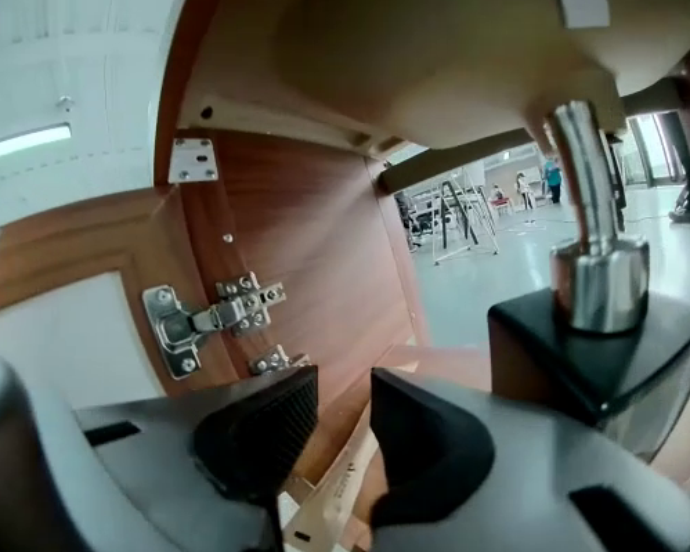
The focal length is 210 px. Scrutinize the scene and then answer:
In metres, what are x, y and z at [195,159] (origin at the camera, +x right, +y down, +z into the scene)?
(-0.133, -0.102, 0.147)

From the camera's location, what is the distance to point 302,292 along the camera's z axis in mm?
218

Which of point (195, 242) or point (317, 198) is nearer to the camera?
point (195, 242)

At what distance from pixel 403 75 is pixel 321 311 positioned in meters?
0.22

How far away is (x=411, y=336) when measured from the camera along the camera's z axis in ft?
1.22

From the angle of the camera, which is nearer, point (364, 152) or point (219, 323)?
point (219, 323)

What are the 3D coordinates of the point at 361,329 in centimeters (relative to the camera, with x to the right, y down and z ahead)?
(2.2, 7.2, 27.7)

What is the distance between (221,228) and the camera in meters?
0.16

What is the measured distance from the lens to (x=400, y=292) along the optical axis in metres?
0.36

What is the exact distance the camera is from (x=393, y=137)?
31.3 centimetres

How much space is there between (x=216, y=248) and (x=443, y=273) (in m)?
1.24

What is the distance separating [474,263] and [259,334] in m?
1.28

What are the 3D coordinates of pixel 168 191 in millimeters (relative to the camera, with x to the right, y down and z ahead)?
(-126, -58, 116)

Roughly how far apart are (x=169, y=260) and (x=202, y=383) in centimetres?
8.7

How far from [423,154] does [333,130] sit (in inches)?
6.19

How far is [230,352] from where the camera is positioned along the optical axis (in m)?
0.16

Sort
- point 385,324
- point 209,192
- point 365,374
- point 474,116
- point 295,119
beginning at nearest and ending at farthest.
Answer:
point 474,116 < point 209,192 < point 295,119 < point 365,374 < point 385,324

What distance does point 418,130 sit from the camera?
0.486ft

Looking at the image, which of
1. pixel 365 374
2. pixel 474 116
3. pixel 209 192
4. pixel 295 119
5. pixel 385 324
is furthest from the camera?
pixel 385 324

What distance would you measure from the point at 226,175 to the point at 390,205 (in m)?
0.29

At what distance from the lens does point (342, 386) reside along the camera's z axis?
238 mm

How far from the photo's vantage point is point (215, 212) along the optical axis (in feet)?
0.53

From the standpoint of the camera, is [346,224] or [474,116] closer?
[474,116]
